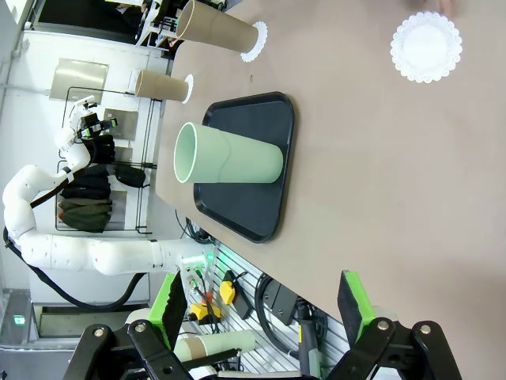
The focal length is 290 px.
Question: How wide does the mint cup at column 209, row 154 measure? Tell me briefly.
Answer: About 0.073 m, judging by the image.

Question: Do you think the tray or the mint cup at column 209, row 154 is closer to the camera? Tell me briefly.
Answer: The mint cup is in front.

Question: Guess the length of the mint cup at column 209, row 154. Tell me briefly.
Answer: Probably 0.170 m.

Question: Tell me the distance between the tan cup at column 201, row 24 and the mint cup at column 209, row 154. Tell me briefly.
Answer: About 0.285 m apart.

